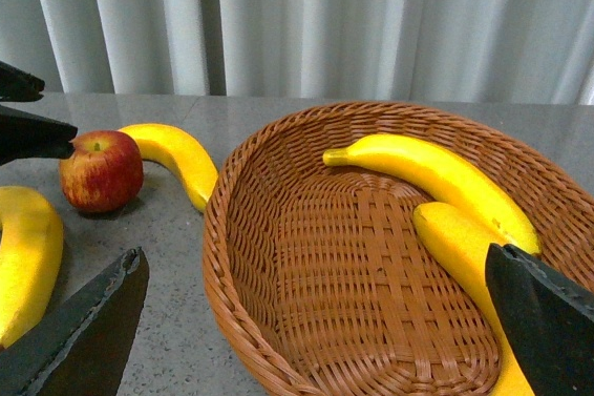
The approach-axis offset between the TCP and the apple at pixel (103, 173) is 223 mm.
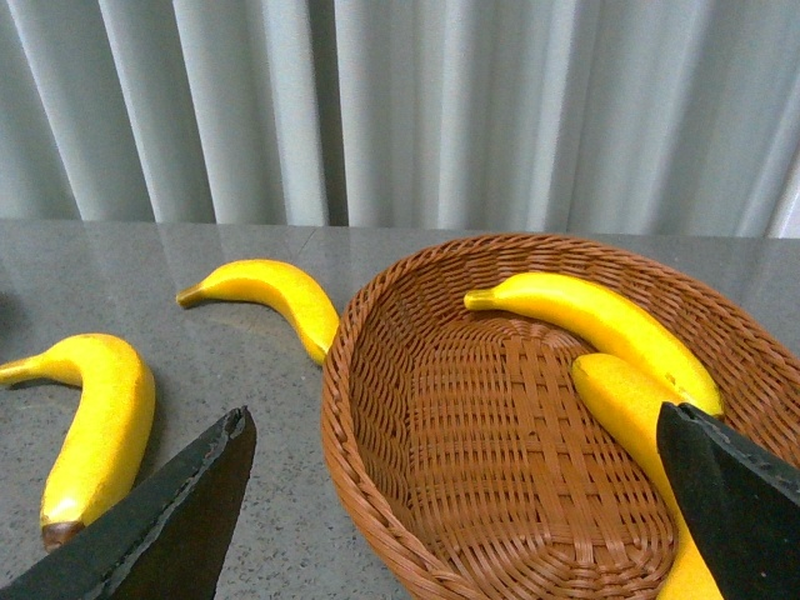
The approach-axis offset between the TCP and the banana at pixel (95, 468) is 97 mm.
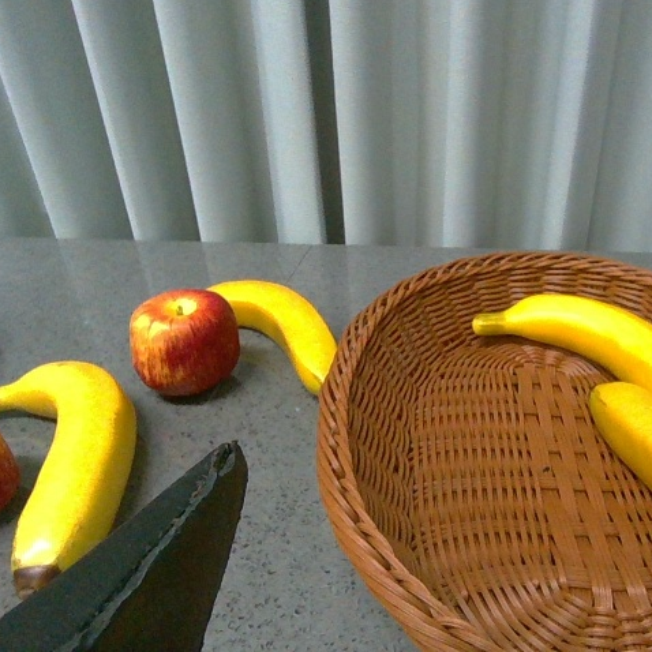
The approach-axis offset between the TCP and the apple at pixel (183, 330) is 228 mm.
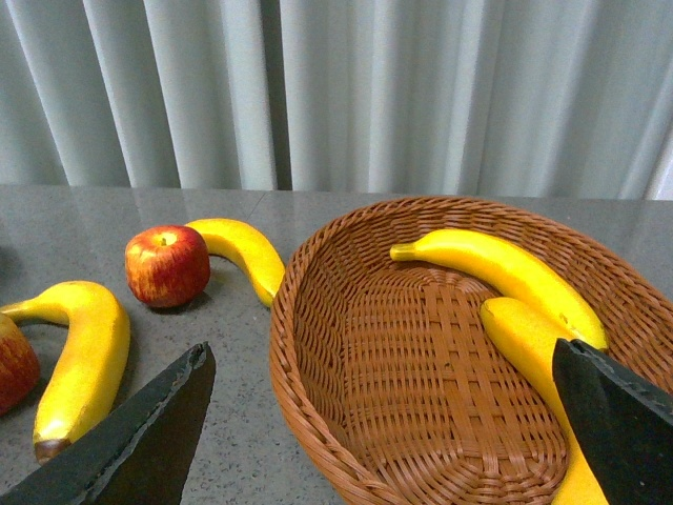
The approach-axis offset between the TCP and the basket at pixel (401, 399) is 116 mm.
